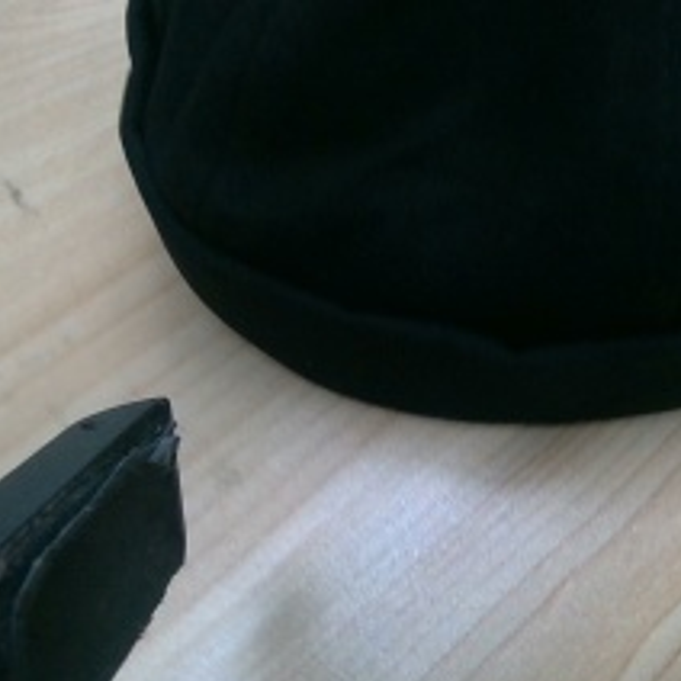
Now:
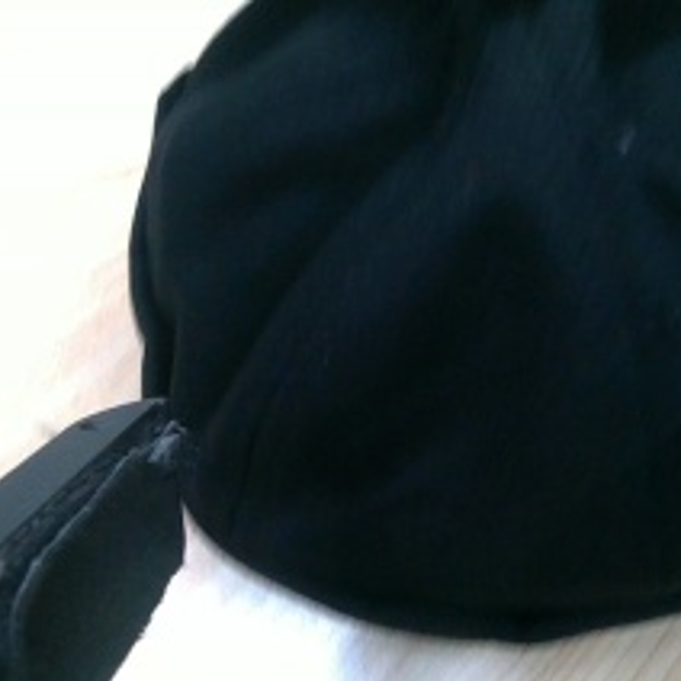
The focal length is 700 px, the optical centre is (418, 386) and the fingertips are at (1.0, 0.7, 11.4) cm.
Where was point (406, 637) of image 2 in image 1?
[381, 412]
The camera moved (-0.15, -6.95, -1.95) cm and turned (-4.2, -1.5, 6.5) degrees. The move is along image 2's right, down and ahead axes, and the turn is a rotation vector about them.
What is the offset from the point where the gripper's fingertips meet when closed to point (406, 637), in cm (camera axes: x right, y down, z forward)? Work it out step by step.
Match in image 1: (381, 412)
Lens distortion: small
Without the rotation = (381, 412) rotated by (4.2, 1.5, -6.5) degrees = (400, 364)
Parallax in y = 364 - 637 = -273 px
Pixels from centre = 364 - 386 = -22 px
Depth = (focal length * move down - pixels from centre * move ahead) / parallax = (700 * (-6.95) - (-22) * (-1.95)) / (-273) = (-4865 - 42.9) / (-273) = -4907.9 / (-273) = 18.0 cm
Right of the camera = (x - centre x) * depth / focal length = (406 - 418) * 18.0 / 700 = -0.3 cm
Down from the camera = (y - centre y) * depth / focal length = (637 - 386) * 18.0 / 700 = 6.5 cm
From the fingertips = (right, down, depth) - fingertips = (-0.3, 6.5, 18.0) - (1.0, 0.7, 11.4) = (-1.3, 5.8, 6.6) cm
Between the fingers? no
